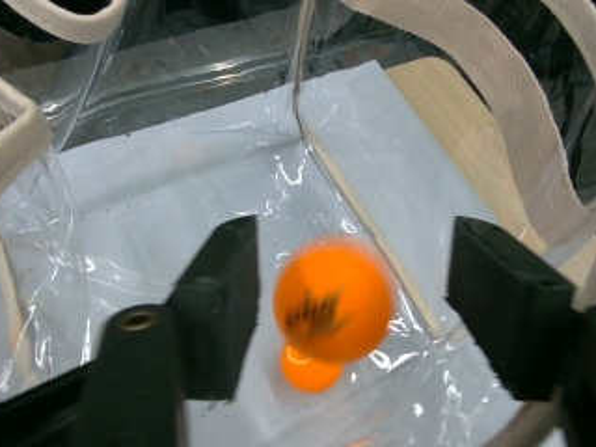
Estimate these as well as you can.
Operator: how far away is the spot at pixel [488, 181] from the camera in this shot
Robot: Maybe 14 inches.
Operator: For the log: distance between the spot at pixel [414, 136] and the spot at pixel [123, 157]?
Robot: Around 10 inches, point to point.
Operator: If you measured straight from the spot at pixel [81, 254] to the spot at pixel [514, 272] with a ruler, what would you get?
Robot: Estimated: 12 inches.
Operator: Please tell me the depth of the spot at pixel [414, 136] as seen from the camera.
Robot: 14 inches from the camera.
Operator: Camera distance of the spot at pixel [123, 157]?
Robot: Somewhere near 13 inches.
